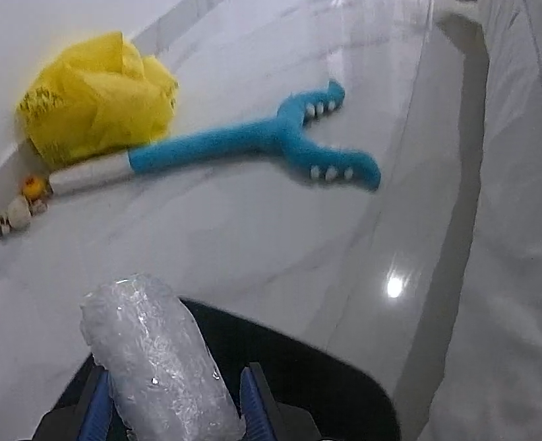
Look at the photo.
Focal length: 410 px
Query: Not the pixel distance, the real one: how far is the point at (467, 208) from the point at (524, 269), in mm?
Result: Close to 476 mm.
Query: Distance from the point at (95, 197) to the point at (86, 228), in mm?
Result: 76 mm or so.
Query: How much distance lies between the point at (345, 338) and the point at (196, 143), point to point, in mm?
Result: approx 440 mm
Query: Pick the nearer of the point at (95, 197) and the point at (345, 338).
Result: Should be the point at (345, 338).
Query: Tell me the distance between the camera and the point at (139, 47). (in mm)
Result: Roughly 997 mm.
